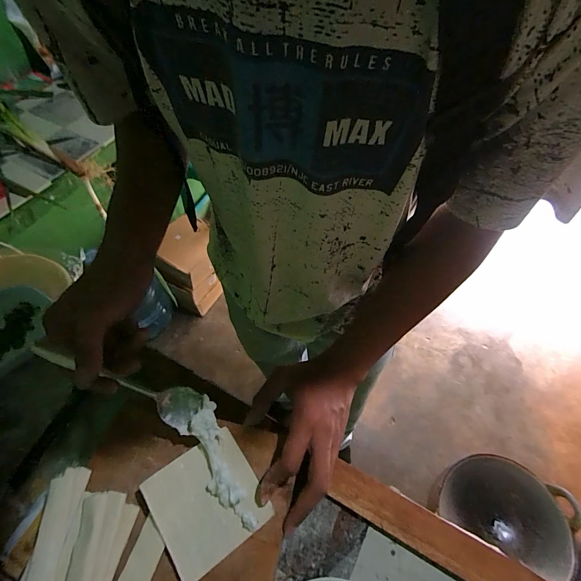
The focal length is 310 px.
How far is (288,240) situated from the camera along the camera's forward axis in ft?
1.026

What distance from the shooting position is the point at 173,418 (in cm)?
33.2

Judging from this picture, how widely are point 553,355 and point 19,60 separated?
2.017m

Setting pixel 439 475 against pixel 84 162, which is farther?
pixel 439 475

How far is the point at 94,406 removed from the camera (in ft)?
1.241

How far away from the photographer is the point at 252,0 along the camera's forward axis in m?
0.156

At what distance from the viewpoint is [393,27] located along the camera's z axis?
157mm

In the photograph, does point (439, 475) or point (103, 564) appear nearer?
point (103, 564)

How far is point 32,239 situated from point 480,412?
1462 millimetres

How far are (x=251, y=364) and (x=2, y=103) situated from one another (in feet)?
3.384

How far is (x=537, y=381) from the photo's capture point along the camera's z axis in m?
1.230

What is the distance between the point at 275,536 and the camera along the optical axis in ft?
0.984

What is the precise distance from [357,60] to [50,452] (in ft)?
1.546

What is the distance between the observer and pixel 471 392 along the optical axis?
121.4 centimetres

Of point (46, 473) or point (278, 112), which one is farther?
point (46, 473)

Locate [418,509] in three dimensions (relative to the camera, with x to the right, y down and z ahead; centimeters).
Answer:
(13.6, 23.2, 32.8)

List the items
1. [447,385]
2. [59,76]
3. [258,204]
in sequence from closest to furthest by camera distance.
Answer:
[258,204], [59,76], [447,385]

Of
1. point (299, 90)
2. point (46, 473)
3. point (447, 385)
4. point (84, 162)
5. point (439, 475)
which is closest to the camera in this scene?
point (299, 90)

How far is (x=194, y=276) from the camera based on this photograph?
3.929 ft

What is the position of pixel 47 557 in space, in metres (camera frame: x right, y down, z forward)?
(-0.222, 0.244, 0.291)

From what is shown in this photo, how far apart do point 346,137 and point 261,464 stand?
317 mm

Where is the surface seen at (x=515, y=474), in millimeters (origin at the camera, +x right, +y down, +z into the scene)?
(758, 620, 1039)

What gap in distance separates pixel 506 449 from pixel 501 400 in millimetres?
176
